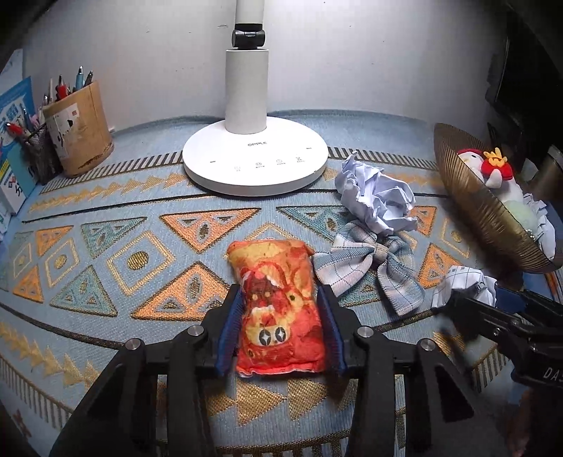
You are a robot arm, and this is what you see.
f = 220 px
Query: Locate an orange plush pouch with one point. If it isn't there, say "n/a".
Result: (278, 309)
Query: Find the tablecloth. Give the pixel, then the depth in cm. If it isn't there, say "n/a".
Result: (141, 253), 13.8 centimeters
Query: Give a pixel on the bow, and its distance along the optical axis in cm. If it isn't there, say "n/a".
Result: (373, 260), 13.7 centimeters
